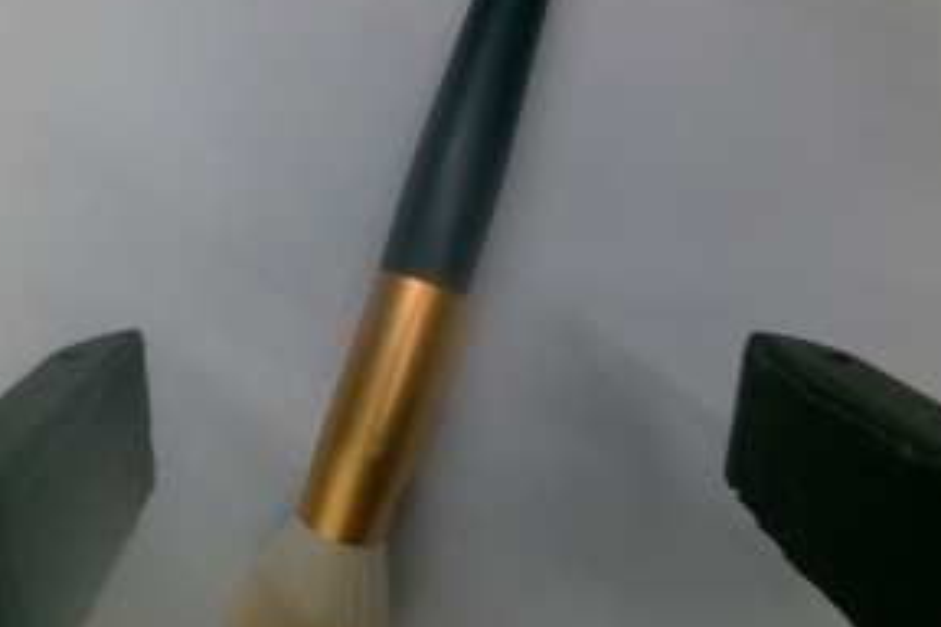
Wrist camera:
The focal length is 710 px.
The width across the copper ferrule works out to 1.7 cm.
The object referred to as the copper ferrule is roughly 4.6 cm long.
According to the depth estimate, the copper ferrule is 12.3 cm from the camera.
